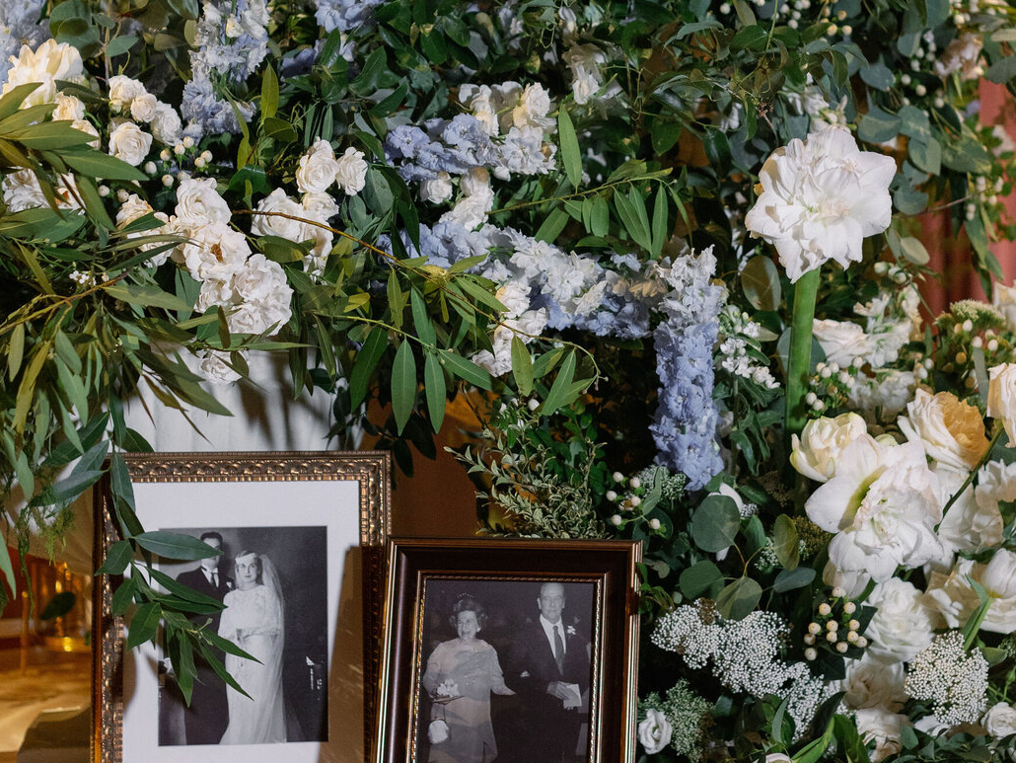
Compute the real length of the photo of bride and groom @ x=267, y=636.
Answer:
0.17 m
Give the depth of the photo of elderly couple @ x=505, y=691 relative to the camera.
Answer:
1.46 m
